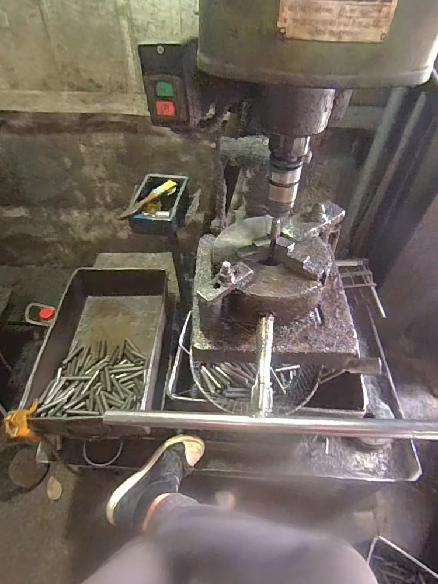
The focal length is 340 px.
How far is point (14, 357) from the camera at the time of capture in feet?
4.707

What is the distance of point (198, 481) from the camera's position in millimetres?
1222

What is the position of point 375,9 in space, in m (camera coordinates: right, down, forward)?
(0.116, -0.210, 0.253)

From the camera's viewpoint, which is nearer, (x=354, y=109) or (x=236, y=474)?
(x=236, y=474)

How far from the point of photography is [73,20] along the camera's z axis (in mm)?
1039

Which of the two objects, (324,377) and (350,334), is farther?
(324,377)

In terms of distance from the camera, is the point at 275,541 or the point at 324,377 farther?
the point at 324,377

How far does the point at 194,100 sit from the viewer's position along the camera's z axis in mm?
423

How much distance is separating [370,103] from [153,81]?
1.071 metres

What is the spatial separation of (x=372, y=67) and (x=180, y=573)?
2.454 ft

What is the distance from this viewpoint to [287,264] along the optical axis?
54.8 centimetres

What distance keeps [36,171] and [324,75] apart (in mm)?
1660

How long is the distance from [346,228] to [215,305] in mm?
1037

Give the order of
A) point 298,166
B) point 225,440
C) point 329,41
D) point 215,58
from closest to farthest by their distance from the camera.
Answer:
point 329,41 < point 215,58 < point 298,166 < point 225,440

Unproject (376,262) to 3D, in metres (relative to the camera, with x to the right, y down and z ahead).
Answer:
(0.716, -0.134, 1.548)

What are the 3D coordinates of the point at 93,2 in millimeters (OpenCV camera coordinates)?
(-376, -869, 1023)

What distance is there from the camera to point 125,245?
1789mm

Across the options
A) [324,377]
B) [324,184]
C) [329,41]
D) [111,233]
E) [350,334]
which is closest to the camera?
[329,41]

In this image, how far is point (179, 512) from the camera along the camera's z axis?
0.686m

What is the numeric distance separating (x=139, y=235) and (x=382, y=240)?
1.171 meters

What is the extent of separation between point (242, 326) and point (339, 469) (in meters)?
0.618

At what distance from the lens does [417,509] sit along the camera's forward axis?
1217 mm

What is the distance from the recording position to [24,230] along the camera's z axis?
1812 mm
